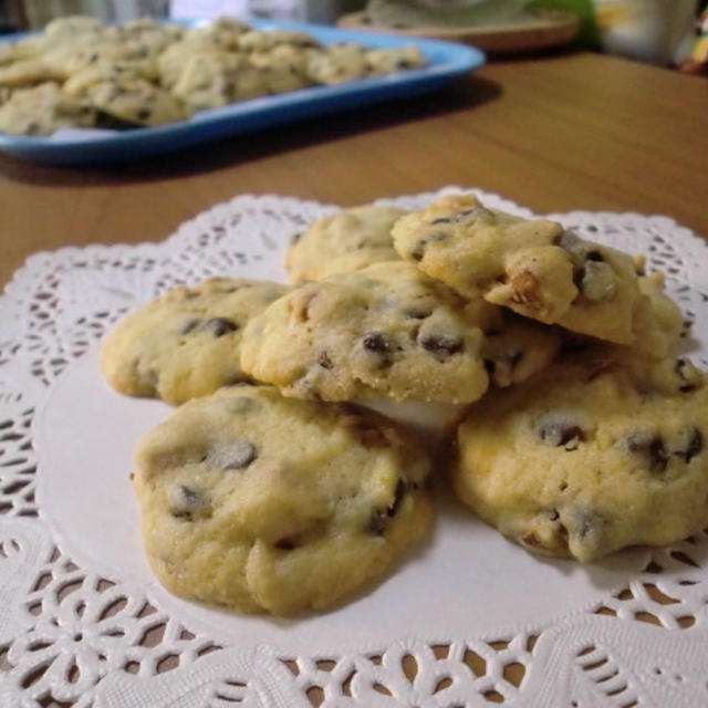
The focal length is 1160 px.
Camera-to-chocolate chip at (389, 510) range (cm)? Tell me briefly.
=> Somewhere near 20.8 centimetres.
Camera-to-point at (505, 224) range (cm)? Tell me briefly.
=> Somewhere near 22.3 centimetres.
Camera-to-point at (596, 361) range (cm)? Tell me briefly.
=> Somewhere near 22.1 centimetres.
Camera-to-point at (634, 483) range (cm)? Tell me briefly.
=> Somewhere near 20.3 centimetres.
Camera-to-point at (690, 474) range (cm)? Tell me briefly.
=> Somewhere near 20.5 centimetres.
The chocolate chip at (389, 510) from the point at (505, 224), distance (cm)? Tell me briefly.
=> Just about 5.9 centimetres.
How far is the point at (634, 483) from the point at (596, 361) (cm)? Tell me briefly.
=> approx 2.8 centimetres
